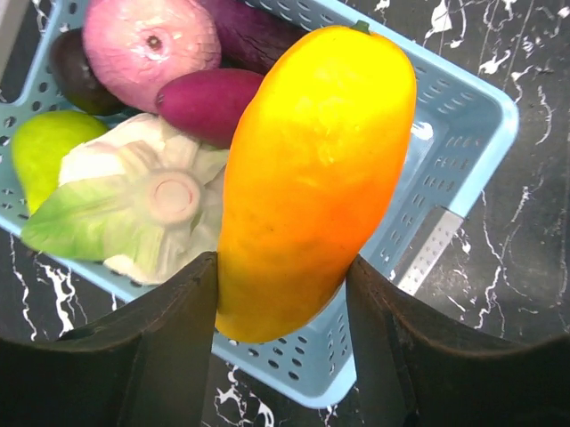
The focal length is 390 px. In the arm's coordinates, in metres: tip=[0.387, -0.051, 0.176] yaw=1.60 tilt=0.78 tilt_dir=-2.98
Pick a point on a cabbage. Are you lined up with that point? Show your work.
Cabbage: pixel (140, 196)
Going straight down, the gripper lands at: (281, 262)
Error right in the picture: about -0.091 m
Error up in the picture: about 0.022 m
Picture right, in the arm's axes = (cos(yaw), sin(yaw)) = (cos(1.60), sin(1.60)) = (-0.029, 1.000)
Picture up, in the arm's axes = (-sin(yaw), cos(yaw)) = (-1.000, -0.029)
Move = error right * picture right + error up * picture up = -0.091 * (-0.029, 1.000) + 0.022 * (-1.000, -0.029) = (-0.019, -0.092) m
Target = tip + move = (0.387, -0.051) + (-0.019, -0.092) = (0.368, -0.143) m
Length of the move = sqrt((-0.019)^2 + (-0.092)^2) = 0.094 m
Lined up (within 0.02 m)? 0.094 >= 0.02, so no
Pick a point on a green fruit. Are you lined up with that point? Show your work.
Green fruit: pixel (42, 147)
Going straight down, the gripper lands at: (281, 262)
Error right in the picture: about -0.169 m
Error up in the picture: about 0.052 m
Picture right, in the arm's axes = (cos(yaw), sin(yaw)) = (cos(1.60), sin(1.60)) = (-0.029, 1.000)
Picture up, in the arm's axes = (-sin(yaw), cos(yaw)) = (-1.000, -0.029)
Move = error right * picture right + error up * picture up = -0.169 * (-0.029, 1.000) + 0.052 * (-1.000, -0.029) = (-0.047, -0.171) m
Target = tip + move = (0.387, -0.051) + (-0.047, -0.171) = (0.340, -0.222) m
Length of the move = sqrt((-0.047)^2 + (-0.171)^2) = 0.177 m
Lined up (within 0.02 m)? 0.177 >= 0.02, so no
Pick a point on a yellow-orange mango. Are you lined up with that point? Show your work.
Yellow-orange mango: pixel (318, 169)
Going straight down, the gripper lands at: (281, 262)
Error right in the picture: about 0.016 m
Error up in the picture: about 0.036 m
Picture right, in the arm's axes = (cos(yaw), sin(yaw)) = (cos(1.60), sin(1.60)) = (-0.029, 1.000)
Picture up, in the arm's axes = (-sin(yaw), cos(yaw)) = (-1.000, -0.029)
Move = error right * picture right + error up * picture up = 0.016 * (-0.029, 1.000) + 0.036 * (-1.000, -0.029) = (-0.036, 0.015) m
Target = tip + move = (0.387, -0.051) + (-0.036, 0.015) = (0.351, -0.036) m
Length of the move = sqrt((-0.036)^2 + 0.015^2) = 0.039 m
Lined up (within 0.02 m)? 0.039 >= 0.02, so no
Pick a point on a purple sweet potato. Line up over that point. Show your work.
Purple sweet potato: pixel (202, 98)
Going straight down, the gripper lands at: (281, 262)
Error right in the picture: about -0.050 m
Error up in the picture: about 0.074 m
Picture right, in the arm's axes = (cos(yaw), sin(yaw)) = (cos(1.60), sin(1.60)) = (-0.029, 1.000)
Picture up, in the arm's axes = (-sin(yaw), cos(yaw)) = (-1.000, -0.029)
Move = error right * picture right + error up * picture up = -0.050 * (-0.029, 1.000) + 0.074 * (-1.000, -0.029) = (-0.073, -0.052) m
Target = tip + move = (0.387, -0.051) + (-0.073, -0.052) = (0.314, -0.103) m
Length of the move = sqrt((-0.073)^2 + (-0.052)^2) = 0.090 m
Already lined up (within 0.02 m)? 0.090 >= 0.02, so no
